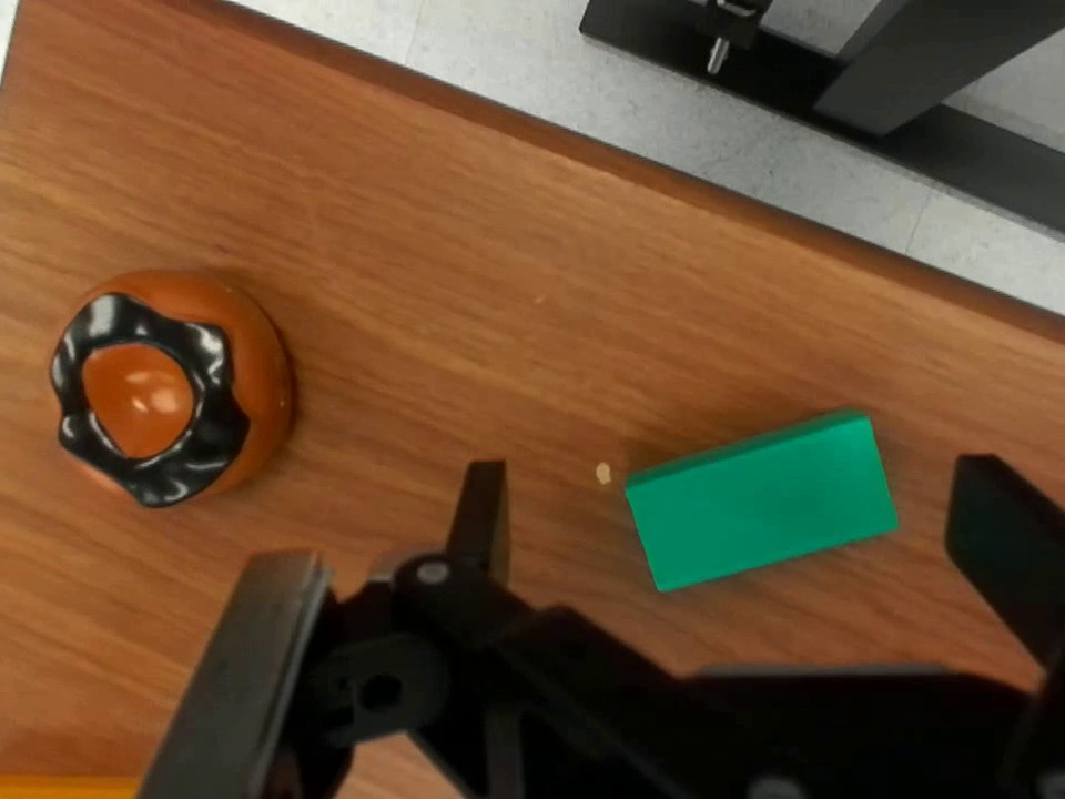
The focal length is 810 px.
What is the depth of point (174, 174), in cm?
21.6
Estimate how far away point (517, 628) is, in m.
0.096
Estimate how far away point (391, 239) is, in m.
0.213
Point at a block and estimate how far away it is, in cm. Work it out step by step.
Pixel: (762, 505)
Opposite edges: (639, 535), (883, 466)
Apparent size = √((883 − 639)² + (535 − 466)²) = 254 px
True size ≈ 6.0 cm
Distance = focal length × true size ÷ apparent size = 810 × 6.0 ÷ 254 = 19.1 cm
